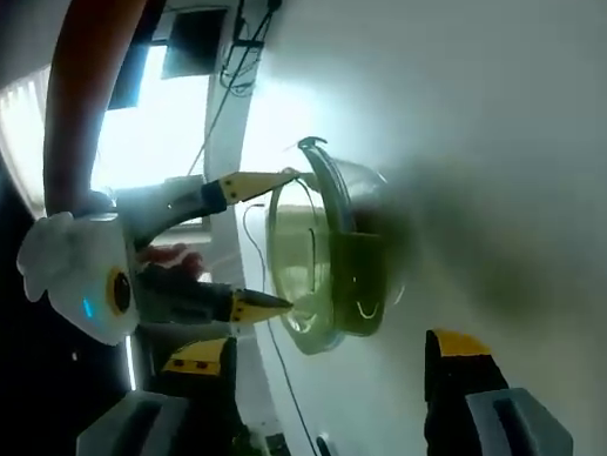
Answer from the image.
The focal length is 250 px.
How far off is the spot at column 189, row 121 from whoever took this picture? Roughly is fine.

1300 millimeters.

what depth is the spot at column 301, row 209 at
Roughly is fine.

182 millimeters.

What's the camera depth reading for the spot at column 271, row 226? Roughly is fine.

255 millimeters.

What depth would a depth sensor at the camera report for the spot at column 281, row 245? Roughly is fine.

235 millimeters.

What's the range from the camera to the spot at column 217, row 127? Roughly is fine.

1392 millimeters.

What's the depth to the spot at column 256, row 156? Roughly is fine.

692 millimeters.

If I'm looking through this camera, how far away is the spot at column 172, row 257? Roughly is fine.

222 millimeters.

